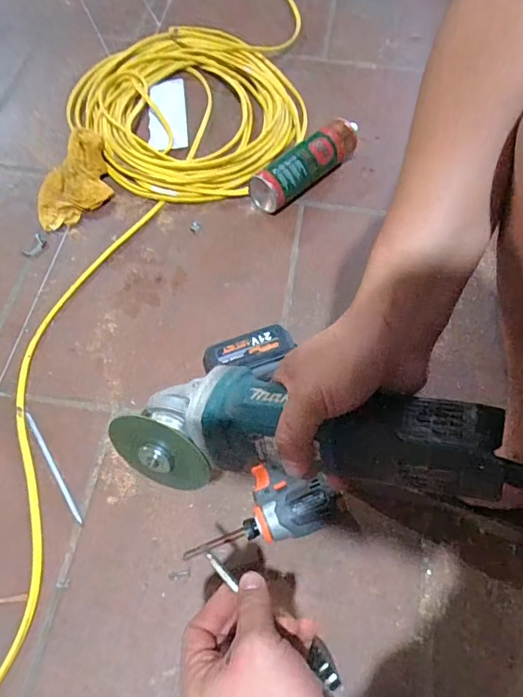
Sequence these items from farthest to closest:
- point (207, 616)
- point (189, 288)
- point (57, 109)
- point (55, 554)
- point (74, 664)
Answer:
point (57, 109) > point (189, 288) > point (55, 554) > point (74, 664) > point (207, 616)

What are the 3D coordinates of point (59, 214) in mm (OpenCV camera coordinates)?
(-326, -217, 784)

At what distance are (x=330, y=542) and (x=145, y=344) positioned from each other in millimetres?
356

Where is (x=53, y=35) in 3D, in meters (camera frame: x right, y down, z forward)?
(-0.445, -0.670, 1.039)

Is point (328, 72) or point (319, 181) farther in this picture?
point (328, 72)

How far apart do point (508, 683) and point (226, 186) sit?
2.452 ft

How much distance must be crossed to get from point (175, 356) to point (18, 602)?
0.335 m

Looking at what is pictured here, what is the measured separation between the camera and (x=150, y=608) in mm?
528

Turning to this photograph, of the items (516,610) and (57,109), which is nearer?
(516,610)

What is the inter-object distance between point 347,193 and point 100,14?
74.6 cm

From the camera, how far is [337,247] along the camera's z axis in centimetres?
77.1

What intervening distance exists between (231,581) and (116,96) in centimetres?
86.5

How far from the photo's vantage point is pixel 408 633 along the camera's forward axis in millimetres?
519

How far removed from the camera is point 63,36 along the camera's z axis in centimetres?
103.7

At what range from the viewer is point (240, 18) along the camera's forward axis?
3.605 ft

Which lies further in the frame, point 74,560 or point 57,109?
point 57,109

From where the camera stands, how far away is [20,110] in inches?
36.18

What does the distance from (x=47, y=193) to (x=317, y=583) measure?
0.712 m

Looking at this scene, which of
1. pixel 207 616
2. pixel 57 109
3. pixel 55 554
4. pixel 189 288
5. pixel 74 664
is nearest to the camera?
pixel 207 616

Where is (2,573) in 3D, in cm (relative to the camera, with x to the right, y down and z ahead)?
(-29.2, 25.4, 54.9)

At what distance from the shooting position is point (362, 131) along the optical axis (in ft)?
2.796

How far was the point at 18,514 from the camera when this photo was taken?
1.913ft

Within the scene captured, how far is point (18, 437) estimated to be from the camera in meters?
0.622
